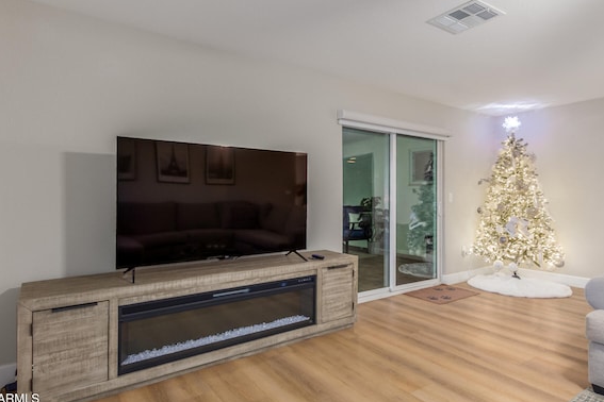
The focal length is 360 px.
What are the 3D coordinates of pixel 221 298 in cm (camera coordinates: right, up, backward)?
(-57, -68, -253)

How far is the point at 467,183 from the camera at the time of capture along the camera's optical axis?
5.22m

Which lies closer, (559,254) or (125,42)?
(125,42)

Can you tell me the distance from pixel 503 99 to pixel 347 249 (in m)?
2.86

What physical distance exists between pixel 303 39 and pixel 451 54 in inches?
52.6

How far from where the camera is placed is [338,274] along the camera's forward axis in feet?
10.4

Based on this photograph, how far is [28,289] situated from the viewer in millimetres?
2118

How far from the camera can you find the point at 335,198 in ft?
12.6

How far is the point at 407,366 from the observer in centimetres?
255

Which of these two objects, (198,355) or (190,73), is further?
(190,73)

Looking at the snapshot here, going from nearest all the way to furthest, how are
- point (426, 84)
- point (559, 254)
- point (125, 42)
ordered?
1. point (125, 42)
2. point (426, 84)
3. point (559, 254)

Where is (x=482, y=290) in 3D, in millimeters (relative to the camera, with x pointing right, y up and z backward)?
(2320, -1157, -4608)

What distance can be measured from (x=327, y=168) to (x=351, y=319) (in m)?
1.53

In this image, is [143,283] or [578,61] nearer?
[143,283]

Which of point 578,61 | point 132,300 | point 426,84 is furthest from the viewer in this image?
point 426,84

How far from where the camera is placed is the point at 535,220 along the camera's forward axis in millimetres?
4758

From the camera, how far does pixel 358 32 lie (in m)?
2.73

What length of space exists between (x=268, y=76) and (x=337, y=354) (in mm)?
2501

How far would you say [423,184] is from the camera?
15.8ft

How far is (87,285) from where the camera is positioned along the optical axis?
2.21m

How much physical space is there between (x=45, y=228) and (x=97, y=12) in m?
1.53

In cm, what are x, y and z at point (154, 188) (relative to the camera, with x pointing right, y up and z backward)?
(-100, 8, -244)

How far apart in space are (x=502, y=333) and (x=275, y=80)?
3099 mm
